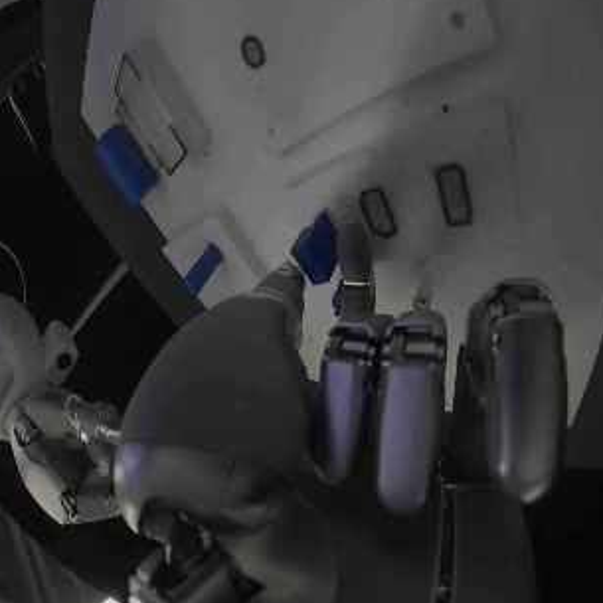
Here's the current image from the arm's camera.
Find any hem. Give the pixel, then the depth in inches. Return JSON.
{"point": null, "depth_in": null}
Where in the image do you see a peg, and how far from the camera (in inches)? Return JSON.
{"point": [317, 242], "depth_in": 5.4}
